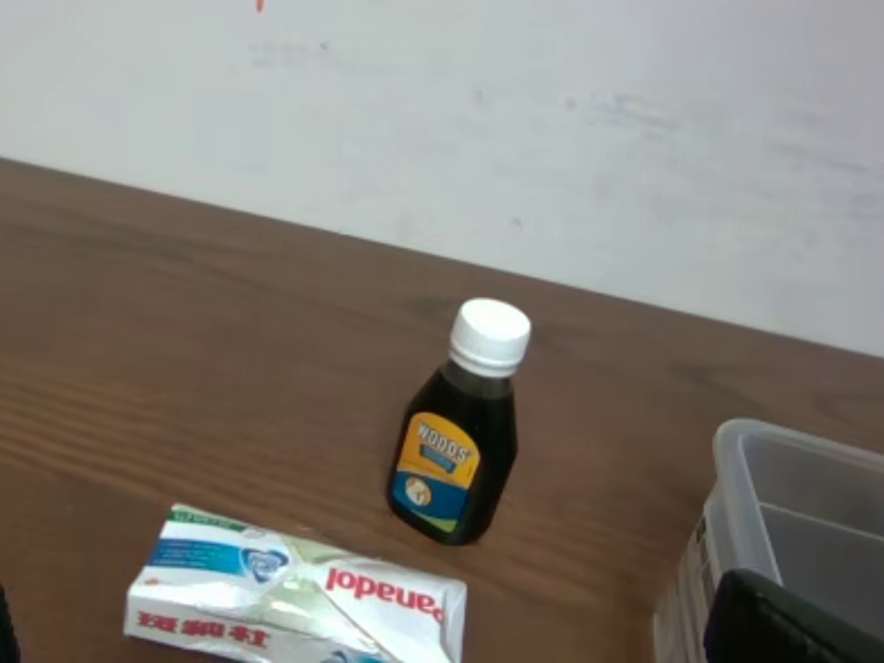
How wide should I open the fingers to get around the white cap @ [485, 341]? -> 1.2 in
